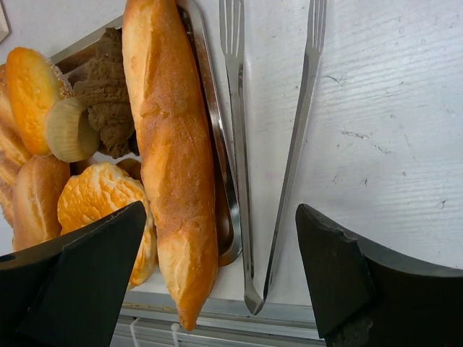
If the gripper moved a little to the left in this view, would it get closer to the baguette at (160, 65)?
A) yes
B) no
Answer: A)
With sorted(objs, key=lambda o: o.x), would the baguette appear after or before a detection at the image's centre column?
A) after
B) before
Answer: B)
